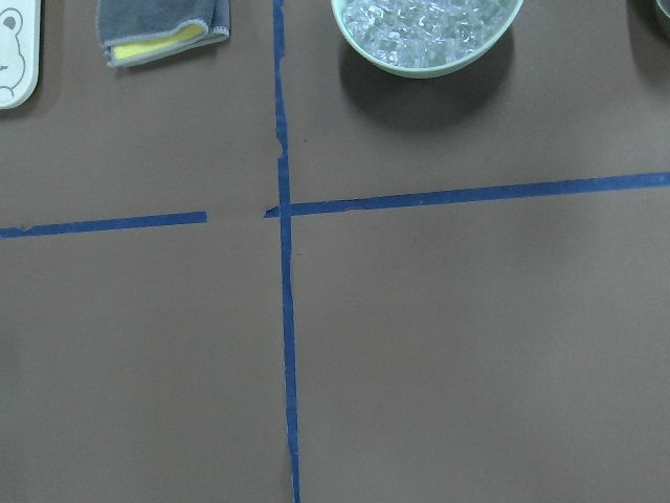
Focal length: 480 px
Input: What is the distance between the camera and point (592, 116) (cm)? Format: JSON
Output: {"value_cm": 35.5}
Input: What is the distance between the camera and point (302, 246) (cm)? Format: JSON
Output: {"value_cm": 40.2}
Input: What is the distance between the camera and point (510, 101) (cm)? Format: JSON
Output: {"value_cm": 36.9}
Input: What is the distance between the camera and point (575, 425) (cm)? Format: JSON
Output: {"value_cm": 35.1}
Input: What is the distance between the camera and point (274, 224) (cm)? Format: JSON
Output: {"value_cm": 40.8}
